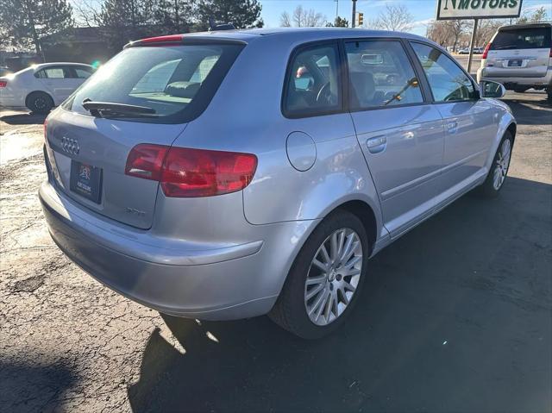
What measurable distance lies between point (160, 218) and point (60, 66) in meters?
12.6

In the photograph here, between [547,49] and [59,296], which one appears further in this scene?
[547,49]

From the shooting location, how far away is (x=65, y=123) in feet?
7.56

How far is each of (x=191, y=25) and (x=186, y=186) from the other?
1524 inches

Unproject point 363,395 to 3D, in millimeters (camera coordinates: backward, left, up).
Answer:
(-2061, -442, -954)

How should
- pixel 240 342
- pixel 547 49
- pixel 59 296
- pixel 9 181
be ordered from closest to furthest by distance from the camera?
1. pixel 240 342
2. pixel 59 296
3. pixel 9 181
4. pixel 547 49

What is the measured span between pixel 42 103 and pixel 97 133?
12025 millimetres

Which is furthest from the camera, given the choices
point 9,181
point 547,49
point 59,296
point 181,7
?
point 181,7

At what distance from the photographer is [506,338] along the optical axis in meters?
2.44

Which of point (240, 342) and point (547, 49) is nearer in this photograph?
point (240, 342)

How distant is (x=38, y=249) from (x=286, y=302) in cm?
254

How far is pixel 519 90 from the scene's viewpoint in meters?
13.9

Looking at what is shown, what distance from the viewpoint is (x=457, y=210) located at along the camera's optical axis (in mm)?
4375

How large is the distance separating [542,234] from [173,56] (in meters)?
3.54

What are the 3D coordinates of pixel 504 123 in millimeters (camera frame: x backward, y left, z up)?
(-4359, -2446, 885)

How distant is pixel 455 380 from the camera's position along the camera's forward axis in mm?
2135

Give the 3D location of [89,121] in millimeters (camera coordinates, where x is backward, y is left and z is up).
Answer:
(-2156, 987, 451)

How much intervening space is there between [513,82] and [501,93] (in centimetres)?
871

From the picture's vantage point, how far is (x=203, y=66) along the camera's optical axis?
6.98 feet

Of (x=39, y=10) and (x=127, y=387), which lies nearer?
(x=127, y=387)

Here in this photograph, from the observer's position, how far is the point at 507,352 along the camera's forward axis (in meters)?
2.33

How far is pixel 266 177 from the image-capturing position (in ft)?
6.02

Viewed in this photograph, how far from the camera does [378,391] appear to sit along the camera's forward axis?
82.0 inches
